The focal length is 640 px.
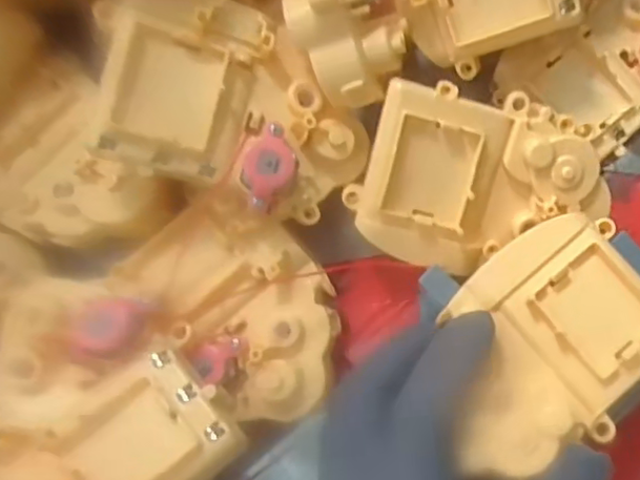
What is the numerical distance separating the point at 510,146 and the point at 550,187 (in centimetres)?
2.3

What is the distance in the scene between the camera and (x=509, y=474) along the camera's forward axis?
0.676ft

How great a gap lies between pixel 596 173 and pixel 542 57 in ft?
0.201

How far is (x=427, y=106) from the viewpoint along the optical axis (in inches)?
9.37

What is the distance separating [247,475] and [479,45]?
20.2cm

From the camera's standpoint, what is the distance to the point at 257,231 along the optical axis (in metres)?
0.267

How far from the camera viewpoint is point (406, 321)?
0.938ft

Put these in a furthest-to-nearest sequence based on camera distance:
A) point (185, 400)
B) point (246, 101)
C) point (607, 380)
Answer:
point (246, 101) > point (185, 400) > point (607, 380)

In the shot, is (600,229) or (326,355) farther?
(326,355)

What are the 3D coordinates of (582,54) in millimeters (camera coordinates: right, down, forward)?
(112, -81, 262)

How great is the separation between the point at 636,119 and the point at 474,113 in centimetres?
8.0

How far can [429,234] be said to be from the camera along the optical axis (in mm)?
255

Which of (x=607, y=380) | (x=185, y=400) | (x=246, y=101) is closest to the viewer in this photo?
(x=607, y=380)

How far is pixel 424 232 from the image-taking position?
25.5cm

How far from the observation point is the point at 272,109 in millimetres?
262

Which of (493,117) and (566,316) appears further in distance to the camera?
(493,117)

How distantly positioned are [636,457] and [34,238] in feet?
0.896

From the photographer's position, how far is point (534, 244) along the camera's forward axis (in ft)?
0.757

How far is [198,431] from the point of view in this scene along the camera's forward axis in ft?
0.740

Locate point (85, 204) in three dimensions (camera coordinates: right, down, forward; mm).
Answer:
(-90, -14, 280)

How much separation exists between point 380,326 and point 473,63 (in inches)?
4.72

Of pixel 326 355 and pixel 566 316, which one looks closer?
pixel 566 316

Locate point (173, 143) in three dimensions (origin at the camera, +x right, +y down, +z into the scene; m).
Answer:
(-0.050, -0.034, 0.247)
